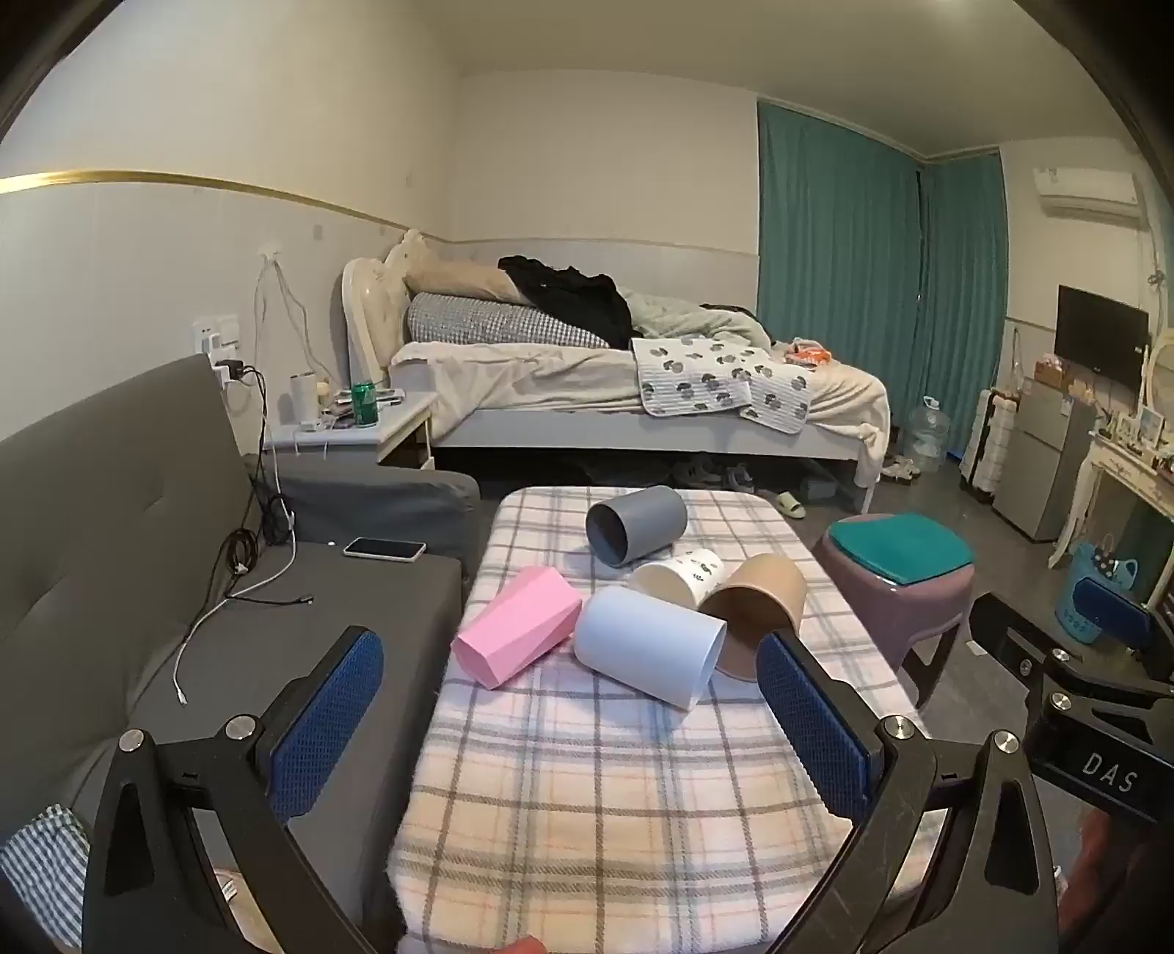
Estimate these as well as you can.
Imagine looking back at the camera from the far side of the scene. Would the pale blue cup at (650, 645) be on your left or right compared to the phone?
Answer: Left.
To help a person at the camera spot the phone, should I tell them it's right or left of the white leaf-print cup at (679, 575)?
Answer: Left.
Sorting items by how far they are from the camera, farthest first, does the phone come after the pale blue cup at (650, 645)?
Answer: No.
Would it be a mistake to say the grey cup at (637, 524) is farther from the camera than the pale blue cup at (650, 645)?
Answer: No.
